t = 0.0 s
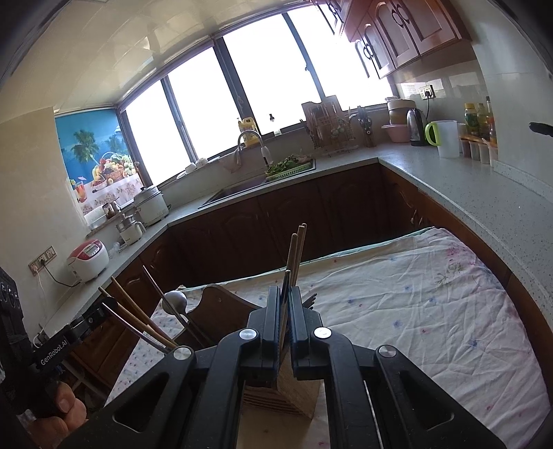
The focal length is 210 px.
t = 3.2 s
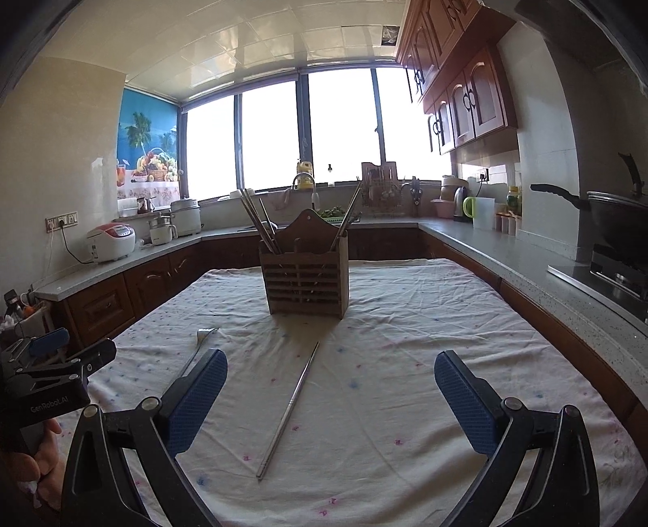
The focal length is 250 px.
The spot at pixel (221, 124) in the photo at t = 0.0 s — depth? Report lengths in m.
Around 1.71 m.

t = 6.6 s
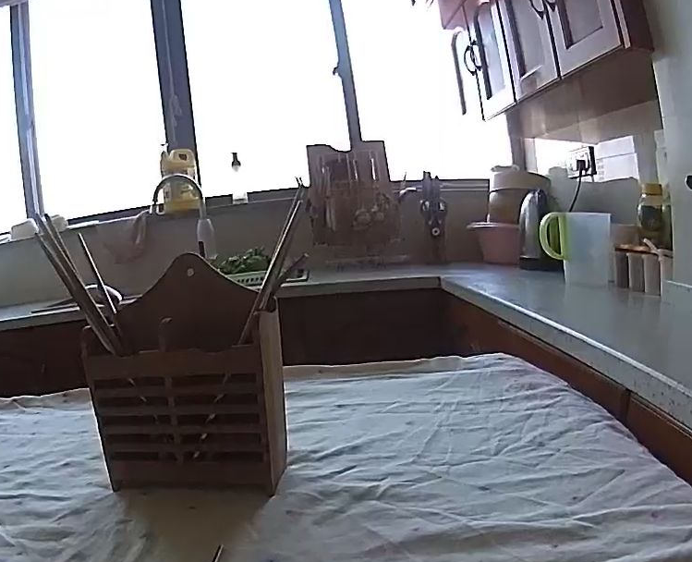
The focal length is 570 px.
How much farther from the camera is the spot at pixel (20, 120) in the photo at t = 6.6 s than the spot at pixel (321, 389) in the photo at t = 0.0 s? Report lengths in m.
1.85 m.

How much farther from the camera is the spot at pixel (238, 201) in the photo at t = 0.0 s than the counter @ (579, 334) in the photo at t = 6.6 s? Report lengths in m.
0.54 m.

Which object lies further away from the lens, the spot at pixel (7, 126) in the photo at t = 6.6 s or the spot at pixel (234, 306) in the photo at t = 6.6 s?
The spot at pixel (7, 126) in the photo at t = 6.6 s.

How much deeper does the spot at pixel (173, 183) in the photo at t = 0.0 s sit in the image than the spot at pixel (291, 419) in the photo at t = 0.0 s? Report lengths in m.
Around 1.64 m.

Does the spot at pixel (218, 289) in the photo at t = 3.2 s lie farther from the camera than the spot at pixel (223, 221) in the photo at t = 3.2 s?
Nope.

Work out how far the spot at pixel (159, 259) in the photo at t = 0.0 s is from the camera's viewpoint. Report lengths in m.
Around 1.24 m.

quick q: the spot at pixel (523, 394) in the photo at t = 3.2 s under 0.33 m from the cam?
Yep.

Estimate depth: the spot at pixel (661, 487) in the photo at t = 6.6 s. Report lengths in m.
Around 0.37 m.

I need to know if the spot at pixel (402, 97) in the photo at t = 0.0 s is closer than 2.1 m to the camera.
Yep.

